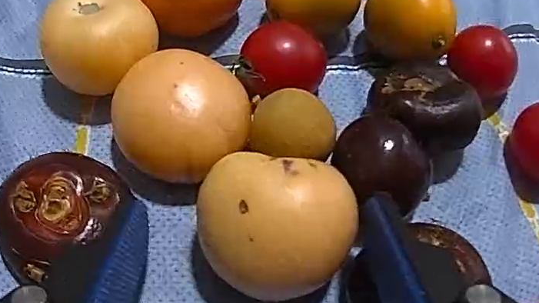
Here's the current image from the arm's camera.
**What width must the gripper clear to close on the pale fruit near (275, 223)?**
Roughly 3.9cm

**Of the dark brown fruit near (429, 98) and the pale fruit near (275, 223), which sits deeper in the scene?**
The dark brown fruit

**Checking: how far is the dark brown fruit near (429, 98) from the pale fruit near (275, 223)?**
Roughly 7.2cm

